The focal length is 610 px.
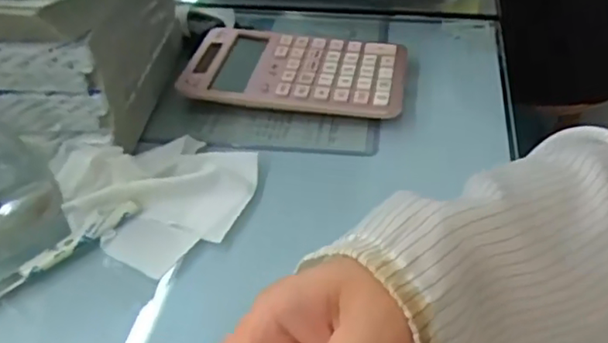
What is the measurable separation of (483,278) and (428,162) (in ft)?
1.28

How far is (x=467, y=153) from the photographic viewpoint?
61.7 cm

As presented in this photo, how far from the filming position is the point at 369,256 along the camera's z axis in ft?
0.73

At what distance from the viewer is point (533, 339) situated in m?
0.25

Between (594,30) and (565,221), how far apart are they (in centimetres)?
76.6

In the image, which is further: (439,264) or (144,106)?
(144,106)

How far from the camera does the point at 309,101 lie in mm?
462

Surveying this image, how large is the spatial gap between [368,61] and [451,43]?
101 mm

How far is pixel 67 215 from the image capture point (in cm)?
37.9

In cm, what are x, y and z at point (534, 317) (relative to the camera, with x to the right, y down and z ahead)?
(9.5, 6.1, 25.1)

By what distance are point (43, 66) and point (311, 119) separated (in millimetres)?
191

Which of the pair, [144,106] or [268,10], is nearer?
[144,106]

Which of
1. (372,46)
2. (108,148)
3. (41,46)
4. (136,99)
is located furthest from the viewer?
(372,46)

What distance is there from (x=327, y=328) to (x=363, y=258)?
0.03m

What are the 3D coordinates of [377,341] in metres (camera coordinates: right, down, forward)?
(0.025, 0.057, 0.204)

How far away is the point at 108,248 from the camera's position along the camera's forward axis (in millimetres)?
371

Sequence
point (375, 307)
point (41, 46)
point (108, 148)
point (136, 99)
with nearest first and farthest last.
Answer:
point (375, 307) < point (41, 46) < point (108, 148) < point (136, 99)

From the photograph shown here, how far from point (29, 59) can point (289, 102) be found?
18.4cm

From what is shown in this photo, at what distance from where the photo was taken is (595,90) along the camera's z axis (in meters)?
1.00

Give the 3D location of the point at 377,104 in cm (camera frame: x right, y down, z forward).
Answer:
(5.5, -5.0, 45.0)

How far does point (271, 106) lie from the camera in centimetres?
46.8

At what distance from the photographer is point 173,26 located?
536 millimetres

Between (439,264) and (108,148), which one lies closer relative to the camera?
(439,264)
